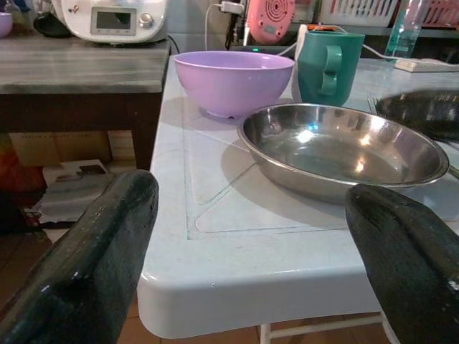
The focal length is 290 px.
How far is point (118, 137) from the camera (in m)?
0.99
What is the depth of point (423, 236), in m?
0.07
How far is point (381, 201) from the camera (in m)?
0.08
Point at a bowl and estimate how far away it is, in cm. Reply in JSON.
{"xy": [232, 84], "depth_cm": 29.6}
